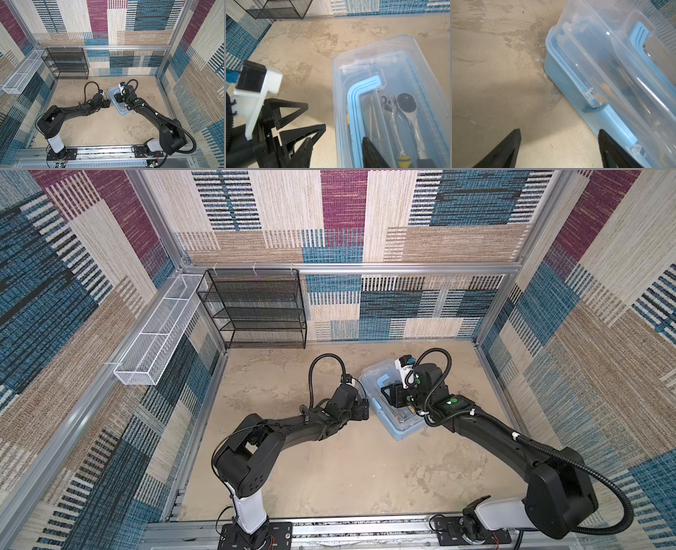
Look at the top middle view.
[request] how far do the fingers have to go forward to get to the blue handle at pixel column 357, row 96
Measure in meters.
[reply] 0.072m
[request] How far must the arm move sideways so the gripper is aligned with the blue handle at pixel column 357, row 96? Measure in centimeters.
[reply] 3.3cm right
